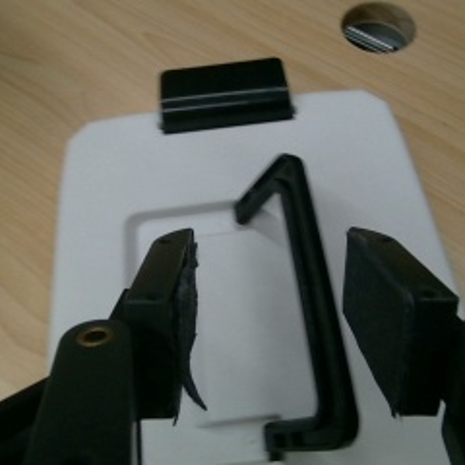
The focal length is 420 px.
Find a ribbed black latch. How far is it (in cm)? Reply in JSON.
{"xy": [225, 93], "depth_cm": 21.4}
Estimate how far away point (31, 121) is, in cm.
26.2
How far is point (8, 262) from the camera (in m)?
0.221
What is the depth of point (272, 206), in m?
0.201
